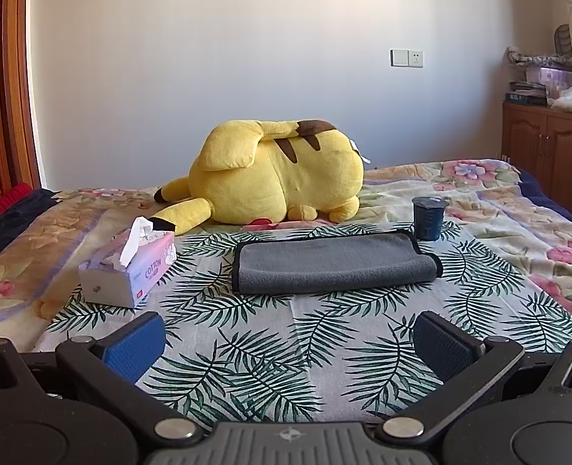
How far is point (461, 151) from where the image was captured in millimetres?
1890

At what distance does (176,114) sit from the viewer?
5.701 feet

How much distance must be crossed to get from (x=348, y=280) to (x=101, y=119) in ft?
5.498

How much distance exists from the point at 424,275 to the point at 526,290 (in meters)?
0.159

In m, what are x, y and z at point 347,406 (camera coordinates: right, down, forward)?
(0.053, 0.151, 0.309)

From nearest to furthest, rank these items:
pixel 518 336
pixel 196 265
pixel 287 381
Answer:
pixel 287 381, pixel 518 336, pixel 196 265

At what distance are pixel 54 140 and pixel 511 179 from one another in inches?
80.54

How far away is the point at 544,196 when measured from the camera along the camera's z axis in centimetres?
96.5

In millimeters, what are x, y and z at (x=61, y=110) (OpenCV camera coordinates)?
(-1148, -618, 1665)

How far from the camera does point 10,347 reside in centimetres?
7.9

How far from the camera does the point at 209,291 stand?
522mm

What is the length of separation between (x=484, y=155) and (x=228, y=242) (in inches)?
69.25

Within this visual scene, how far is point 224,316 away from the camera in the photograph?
0.463 meters

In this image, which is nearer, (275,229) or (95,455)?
(95,455)

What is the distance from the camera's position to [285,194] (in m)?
0.833

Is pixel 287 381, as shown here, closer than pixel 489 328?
Yes

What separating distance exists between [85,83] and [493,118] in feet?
7.035

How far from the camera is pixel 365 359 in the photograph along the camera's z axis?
14.96 inches

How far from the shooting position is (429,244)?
0.654m

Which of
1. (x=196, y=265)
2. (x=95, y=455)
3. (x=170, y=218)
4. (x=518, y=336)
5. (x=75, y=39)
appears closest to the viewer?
(x=95, y=455)

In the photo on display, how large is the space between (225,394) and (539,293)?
1.465 ft

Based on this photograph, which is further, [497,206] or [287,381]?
[497,206]

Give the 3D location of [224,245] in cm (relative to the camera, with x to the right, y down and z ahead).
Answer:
(-10.8, 2.4, 67.9)
